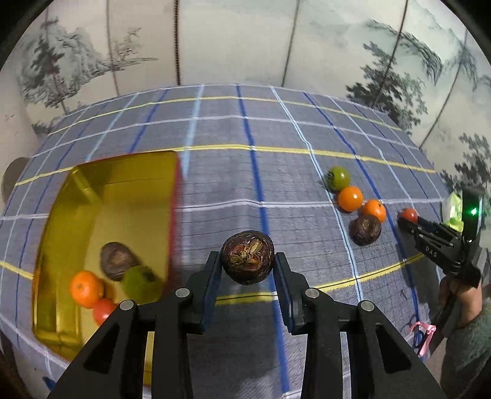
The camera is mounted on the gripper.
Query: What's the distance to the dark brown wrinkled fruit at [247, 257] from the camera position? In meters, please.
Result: 0.106 meters
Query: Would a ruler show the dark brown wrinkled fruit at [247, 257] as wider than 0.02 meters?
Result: Yes
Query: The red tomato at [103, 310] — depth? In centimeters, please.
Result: 11.5 centimeters
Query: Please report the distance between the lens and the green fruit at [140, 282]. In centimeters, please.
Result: 13.4 centimeters
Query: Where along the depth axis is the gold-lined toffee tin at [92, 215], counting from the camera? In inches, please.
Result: 7.7 inches
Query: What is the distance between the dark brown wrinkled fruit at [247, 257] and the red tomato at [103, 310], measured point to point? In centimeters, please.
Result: 14.6 centimeters
